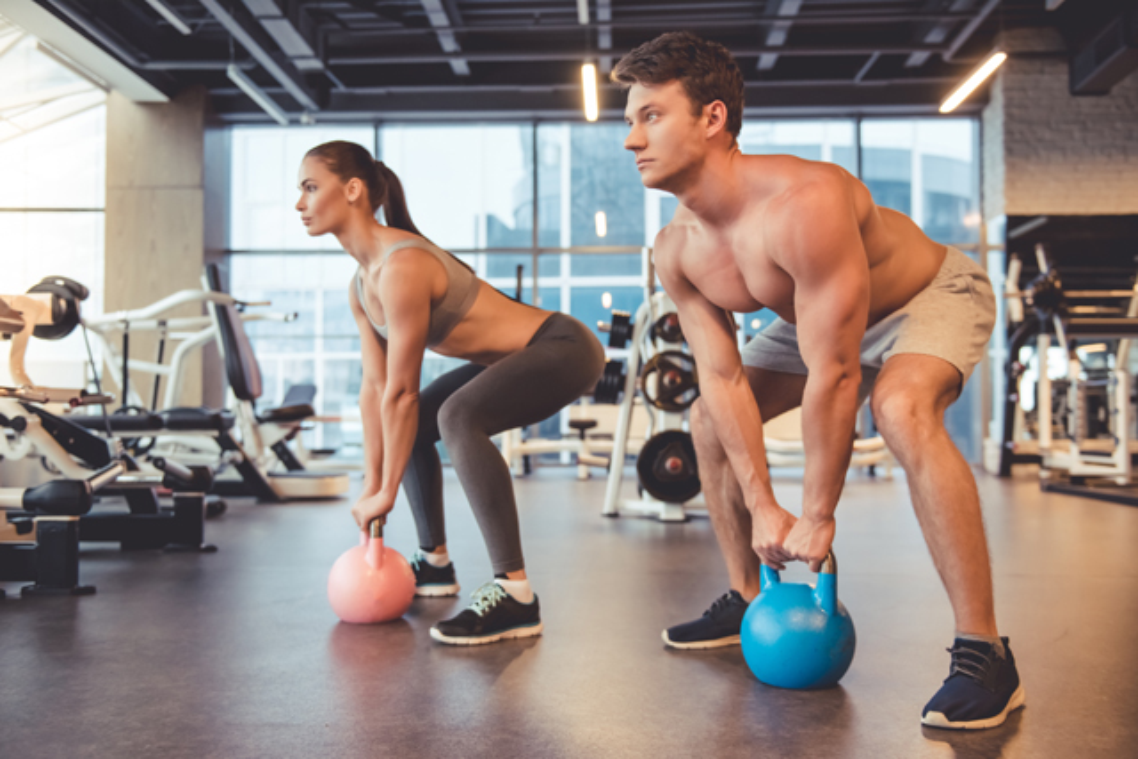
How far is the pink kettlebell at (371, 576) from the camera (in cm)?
205.5
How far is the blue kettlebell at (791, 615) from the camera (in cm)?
151.1
